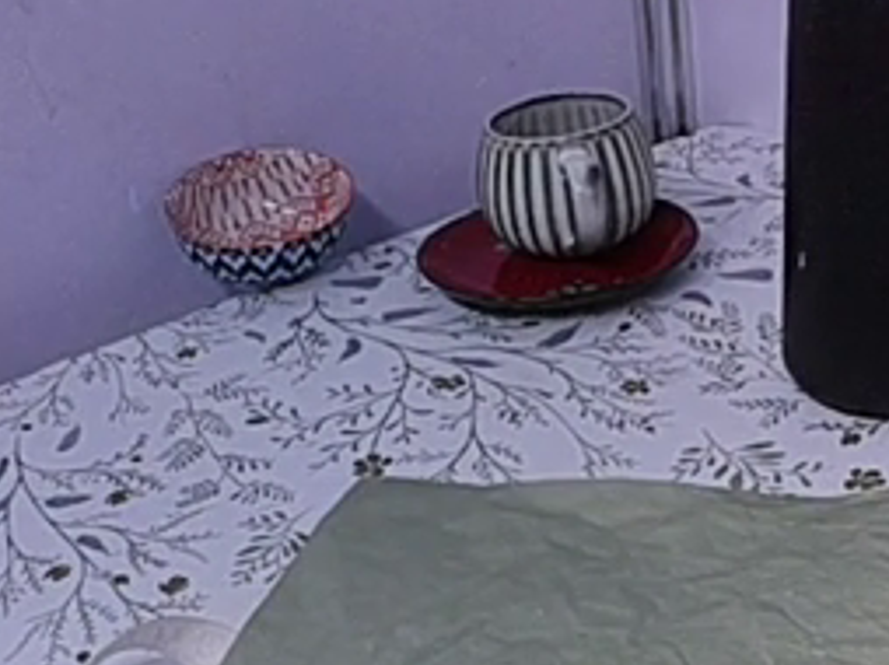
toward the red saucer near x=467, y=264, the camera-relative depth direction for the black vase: farther
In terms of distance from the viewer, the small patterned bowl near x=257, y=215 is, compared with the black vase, farther.
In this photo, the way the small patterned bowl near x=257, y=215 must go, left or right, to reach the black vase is right.
